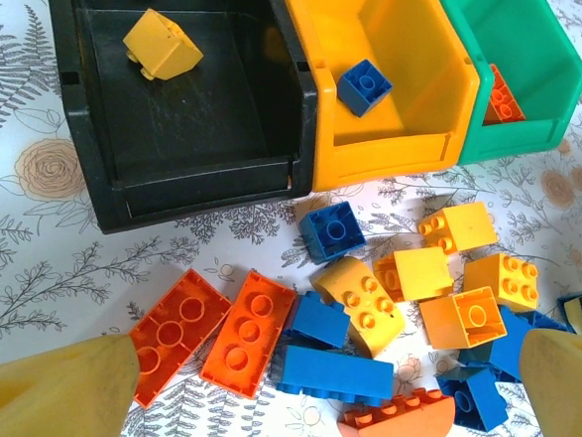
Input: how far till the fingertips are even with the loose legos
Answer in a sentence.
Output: Along the gripper's pointing direction, the loose legos lies ahead of the fingertips by 4.9 in.
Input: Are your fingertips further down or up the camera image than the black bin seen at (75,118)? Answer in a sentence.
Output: In the camera image, the fingertips appear further down.
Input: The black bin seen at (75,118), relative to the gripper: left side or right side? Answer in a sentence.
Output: To grasp the black bin seen at (75,118), the jaws have to slide left.
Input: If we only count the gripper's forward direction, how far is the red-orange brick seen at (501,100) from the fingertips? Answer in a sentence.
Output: The gripper's remaining advance to be level with the red-orange brick seen at (501,100) is 11.2 in.
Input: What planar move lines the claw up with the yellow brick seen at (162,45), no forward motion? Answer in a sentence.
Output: Lining the jaws up with the yellow brick seen at (162,45) requires a translation of 4.1 in to the left and 2.3 in up.
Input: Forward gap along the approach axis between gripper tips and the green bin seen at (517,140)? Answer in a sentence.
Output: The fingertips would come level with the green bin seen at (517,140) after a forward move of 9.4 in.
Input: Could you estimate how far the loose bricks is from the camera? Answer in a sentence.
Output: The distance between the camera and the loose bricks comes out to 8.2 in.
